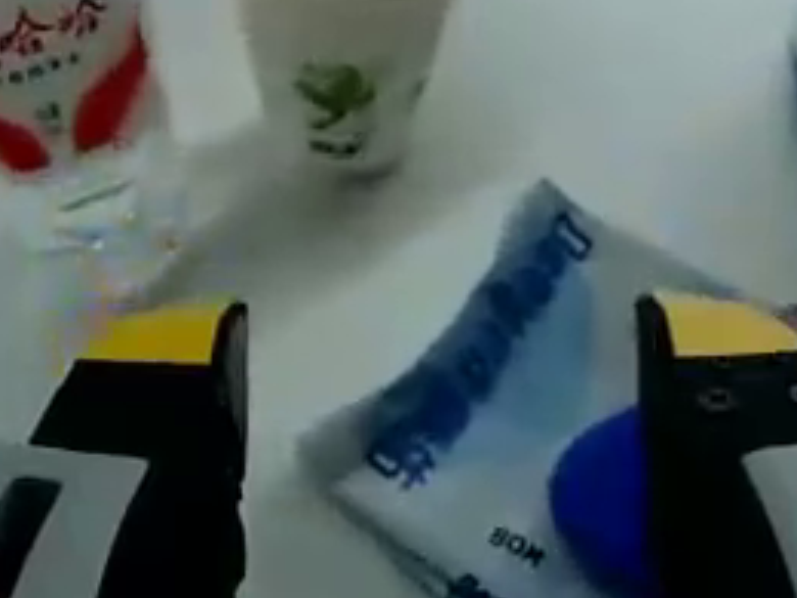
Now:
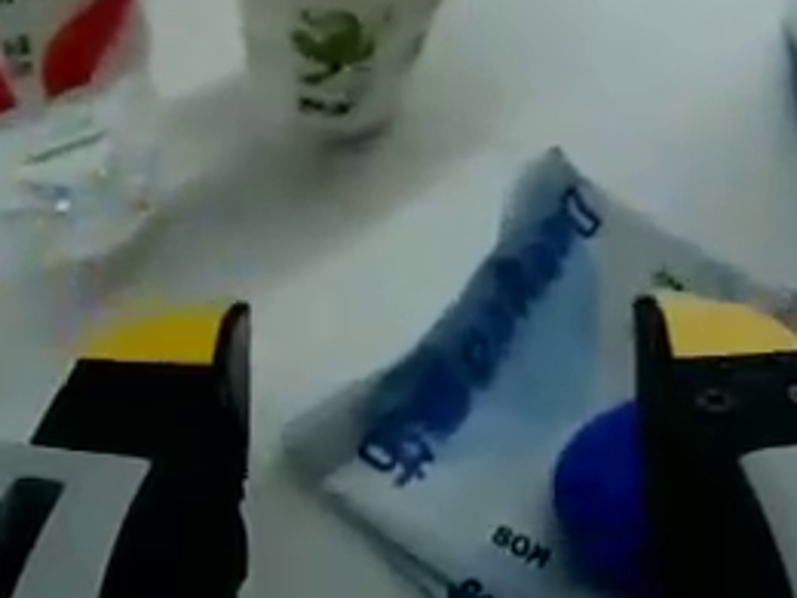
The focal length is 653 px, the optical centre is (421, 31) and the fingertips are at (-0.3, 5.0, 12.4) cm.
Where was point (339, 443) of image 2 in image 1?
[348, 451]
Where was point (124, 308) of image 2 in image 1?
[129, 317]
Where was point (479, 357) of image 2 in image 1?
[478, 372]
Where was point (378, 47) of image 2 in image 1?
[379, 93]
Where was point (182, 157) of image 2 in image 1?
[206, 198]
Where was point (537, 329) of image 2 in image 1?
[533, 347]
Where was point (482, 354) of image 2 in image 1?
[481, 369]
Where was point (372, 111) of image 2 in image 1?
[380, 151]
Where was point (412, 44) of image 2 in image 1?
[413, 87]
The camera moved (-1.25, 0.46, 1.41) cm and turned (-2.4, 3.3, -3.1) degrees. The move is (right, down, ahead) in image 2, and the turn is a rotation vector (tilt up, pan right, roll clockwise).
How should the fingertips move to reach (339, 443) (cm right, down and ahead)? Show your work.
In image 1: (348, 451)
Lens distortion: too large to triangulate
Estimated depth ≈ 11.6 cm
Right of the camera ≈ -1.7 cm
Down from the camera ≈ 8.6 cm
From the fingertips = (right, down, depth) - fingertips = (-1.7, 8.6, 11.6) - (-0.3, 5.0, 12.4) = (-1.4, 3.6, -0.8) cm
Between the fingers? no
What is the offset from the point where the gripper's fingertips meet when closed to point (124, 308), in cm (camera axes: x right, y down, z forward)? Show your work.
In image 1: (129, 317)
Lens distortion: too large to triangulate
Estimated depth ≈ 14.3 cm
Right of the camera ≈ -7.6 cm
Down from the camera ≈ 7.0 cm
From the fingertips = (right, down, depth) - fingertips = (-7.6, 7.0, 14.3) - (-0.3, 5.0, 12.4) = (-7.3, 2.0, 1.9) cm
Between the fingers? no
